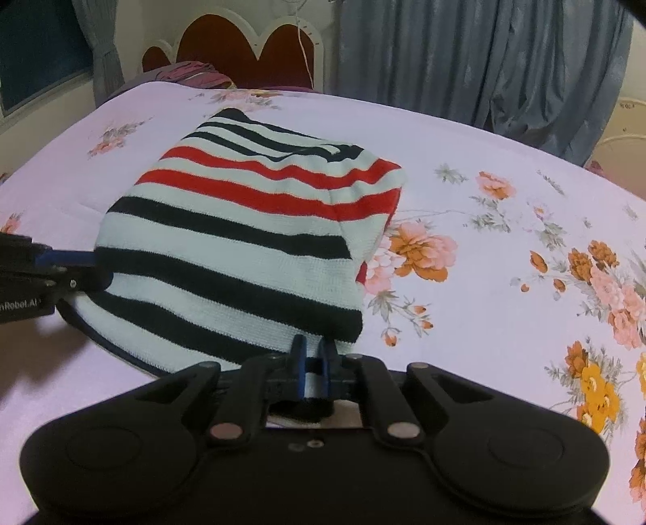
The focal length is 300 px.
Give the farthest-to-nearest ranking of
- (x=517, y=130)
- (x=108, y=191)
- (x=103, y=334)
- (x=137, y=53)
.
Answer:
(x=137, y=53), (x=517, y=130), (x=108, y=191), (x=103, y=334)

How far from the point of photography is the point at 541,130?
97.8 cm

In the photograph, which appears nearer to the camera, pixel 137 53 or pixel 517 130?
pixel 517 130

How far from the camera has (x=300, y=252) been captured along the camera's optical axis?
17.9 cm

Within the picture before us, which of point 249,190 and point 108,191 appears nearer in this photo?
point 249,190

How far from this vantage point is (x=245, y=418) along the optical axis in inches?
2.37

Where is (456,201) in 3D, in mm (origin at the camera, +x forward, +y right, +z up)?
(284, 144, 78)

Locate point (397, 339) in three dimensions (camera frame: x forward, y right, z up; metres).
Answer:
(0.181, 0.049, -0.040)

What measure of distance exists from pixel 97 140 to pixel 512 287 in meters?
0.645

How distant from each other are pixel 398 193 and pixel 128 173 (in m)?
0.326

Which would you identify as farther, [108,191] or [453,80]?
[453,80]

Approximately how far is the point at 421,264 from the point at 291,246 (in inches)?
4.19

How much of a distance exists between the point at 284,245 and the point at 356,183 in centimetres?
8.8

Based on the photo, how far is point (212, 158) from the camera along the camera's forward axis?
0.770 ft

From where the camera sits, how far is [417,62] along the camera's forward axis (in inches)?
43.72

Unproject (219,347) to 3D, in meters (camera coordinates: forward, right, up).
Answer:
(0.148, -0.052, -0.037)

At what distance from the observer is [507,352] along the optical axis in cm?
17.2

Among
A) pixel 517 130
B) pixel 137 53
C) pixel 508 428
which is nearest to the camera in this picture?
pixel 508 428

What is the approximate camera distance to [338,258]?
174 millimetres

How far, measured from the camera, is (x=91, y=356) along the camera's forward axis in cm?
15.8

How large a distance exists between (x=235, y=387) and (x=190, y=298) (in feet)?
0.335

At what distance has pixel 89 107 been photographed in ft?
4.258

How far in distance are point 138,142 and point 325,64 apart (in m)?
1.322
